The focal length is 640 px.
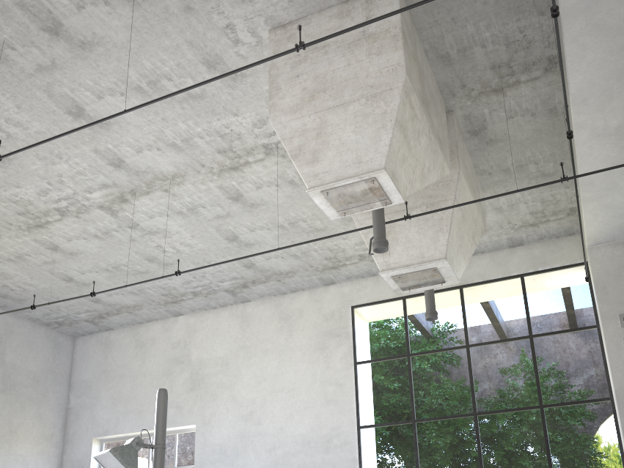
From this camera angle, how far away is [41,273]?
1669cm

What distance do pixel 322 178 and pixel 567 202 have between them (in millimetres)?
8045

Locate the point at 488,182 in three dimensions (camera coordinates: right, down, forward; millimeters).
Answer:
(3609, -1040, 13414)

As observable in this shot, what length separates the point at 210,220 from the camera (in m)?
14.5

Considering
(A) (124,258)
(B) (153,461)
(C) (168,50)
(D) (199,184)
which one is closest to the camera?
(B) (153,461)

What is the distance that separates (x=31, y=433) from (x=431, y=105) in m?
15.2

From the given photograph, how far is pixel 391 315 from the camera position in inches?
1196

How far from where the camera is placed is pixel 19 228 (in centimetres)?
1461

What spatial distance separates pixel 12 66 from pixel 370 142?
5849mm

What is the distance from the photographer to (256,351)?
702 inches

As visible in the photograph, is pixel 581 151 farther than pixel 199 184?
No

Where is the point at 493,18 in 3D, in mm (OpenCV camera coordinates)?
(2592, -3026, 9706)

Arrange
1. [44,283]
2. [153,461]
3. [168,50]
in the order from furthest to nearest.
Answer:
[44,283] → [168,50] → [153,461]

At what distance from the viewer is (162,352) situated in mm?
19215

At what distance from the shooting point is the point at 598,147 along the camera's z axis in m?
11.2

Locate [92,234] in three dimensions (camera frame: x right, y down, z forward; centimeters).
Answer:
(-501, 4, 1496)

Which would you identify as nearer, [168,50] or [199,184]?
[168,50]

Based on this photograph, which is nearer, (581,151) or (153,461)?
(153,461)

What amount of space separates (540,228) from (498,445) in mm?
13321

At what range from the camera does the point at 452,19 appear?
9701 millimetres

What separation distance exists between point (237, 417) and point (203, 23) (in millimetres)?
10921

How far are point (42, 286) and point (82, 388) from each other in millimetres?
4264

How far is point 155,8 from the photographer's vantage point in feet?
30.9
